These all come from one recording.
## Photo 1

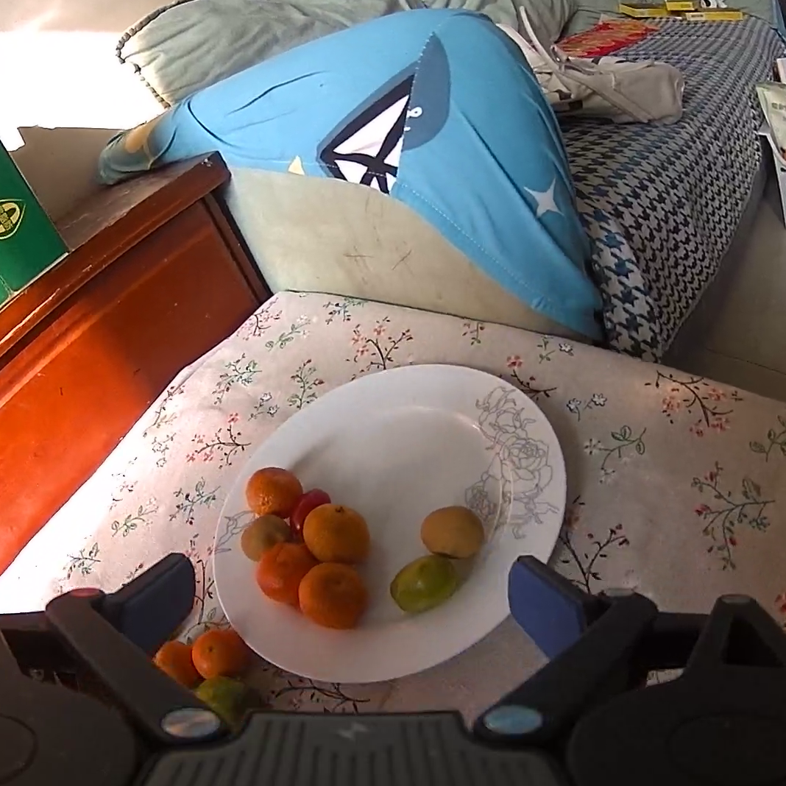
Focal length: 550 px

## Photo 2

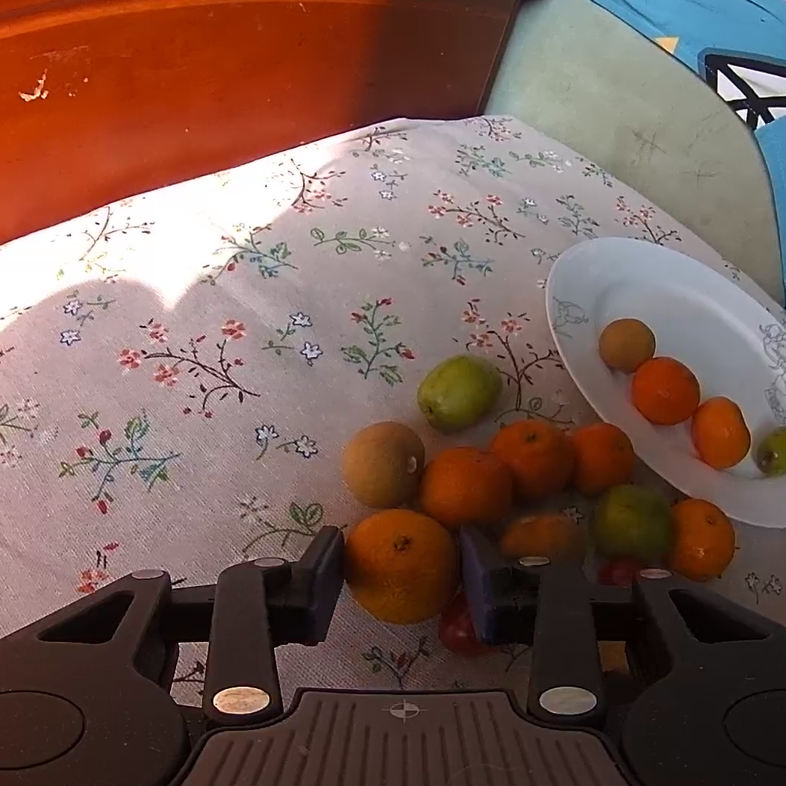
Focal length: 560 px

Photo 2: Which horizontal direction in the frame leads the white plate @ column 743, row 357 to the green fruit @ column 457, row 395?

left

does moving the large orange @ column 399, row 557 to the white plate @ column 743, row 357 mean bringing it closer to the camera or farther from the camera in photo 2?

farther

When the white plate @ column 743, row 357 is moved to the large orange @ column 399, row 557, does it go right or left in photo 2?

left

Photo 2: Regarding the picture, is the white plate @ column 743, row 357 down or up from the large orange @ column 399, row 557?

up

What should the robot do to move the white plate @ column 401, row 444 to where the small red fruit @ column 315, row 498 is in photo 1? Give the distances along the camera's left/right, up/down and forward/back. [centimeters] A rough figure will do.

5 left; 3 down; 2 back

